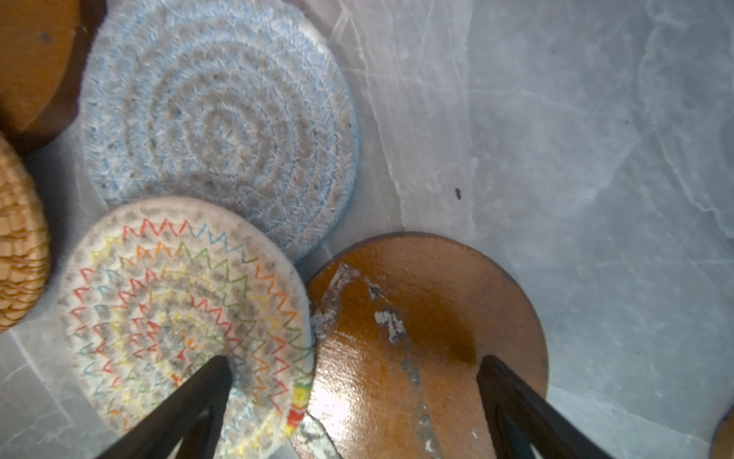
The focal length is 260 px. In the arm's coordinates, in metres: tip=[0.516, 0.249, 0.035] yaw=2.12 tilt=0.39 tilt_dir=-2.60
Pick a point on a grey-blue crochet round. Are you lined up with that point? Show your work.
Grey-blue crochet round: at (218, 117)
Going straight down, the gripper lands at: (355, 354)
Offset right in the image ≈ -0.052 m
Offset up in the image ≈ 0.087 m
Image right, in the arm's axes = (cos(yaw), sin(yaw)) = (cos(2.12), sin(2.12)) = (-0.522, 0.853)
Image up, in the arm's axes = (-sin(yaw), cos(yaw)) = (-0.853, -0.522)
Move = offset right × image right + offset up × image up = -0.052 × (-0.522, 0.853) + 0.087 × (-0.853, -0.522) = (-0.047, -0.090) m
New position = tip + move = (0.516, 0.249) + (-0.047, -0.090) = (0.469, 0.159) m
Distance to move = √((-0.047)² + (-0.090)²) = 0.102 m
Lined up (within 0.02 m)? 0.102 ≥ 0.02, so no
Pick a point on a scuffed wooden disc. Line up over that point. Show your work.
Scuffed wooden disc: at (419, 306)
Going straight down, the gripper lands at: (355, 354)
Offset right in the image ≈ 0.025 m
Offset up in the image ≈ 0.019 m
Image right, in the arm's axes = (cos(yaw), sin(yaw)) = (cos(2.12), sin(2.12)) = (-0.522, 0.853)
Image up, in the arm's axes = (-sin(yaw), cos(yaw)) = (-0.853, -0.522)
Move = offset right × image right + offset up × image up = 0.025 × (-0.522, 0.853) + 0.019 × (-0.853, -0.522) = (-0.029, 0.011) m
New position = tip + move = (0.516, 0.249) + (-0.029, 0.011) = (0.487, 0.260) m
Distance to move = √((-0.029)² + 0.011²) = 0.031 m
Already lined up (within 0.02 m)? 0.031 ≥ 0.02, so no
